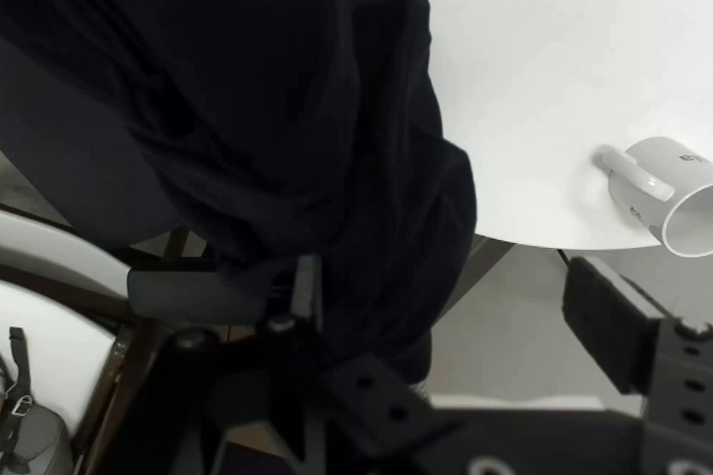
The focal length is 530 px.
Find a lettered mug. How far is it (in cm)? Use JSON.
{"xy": [666, 172], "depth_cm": 46.8}
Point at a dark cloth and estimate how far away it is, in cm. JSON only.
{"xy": [252, 60], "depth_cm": 14.1}
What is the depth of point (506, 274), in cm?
125.9
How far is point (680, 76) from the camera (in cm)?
48.4
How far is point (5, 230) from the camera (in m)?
0.878
